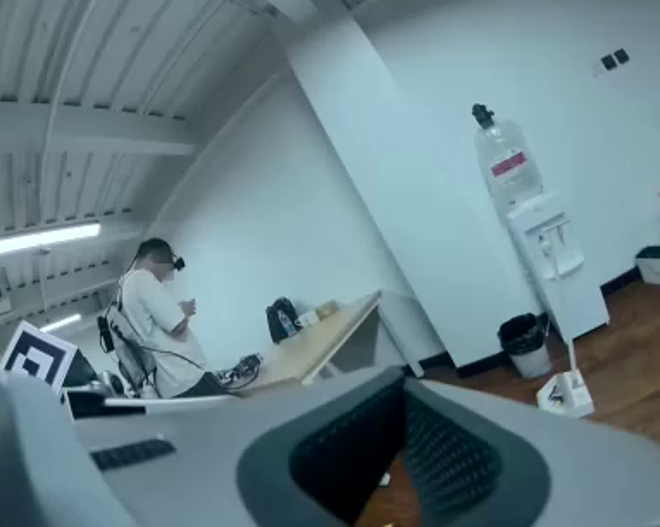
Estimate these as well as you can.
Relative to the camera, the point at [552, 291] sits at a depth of 106.0 cm.
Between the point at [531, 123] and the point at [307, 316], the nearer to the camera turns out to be the point at [531, 123].
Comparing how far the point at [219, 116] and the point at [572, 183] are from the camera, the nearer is the point at [572, 183].
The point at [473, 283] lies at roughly 132.6 cm from the camera.
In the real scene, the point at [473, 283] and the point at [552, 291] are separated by 45.4 cm, point to point.
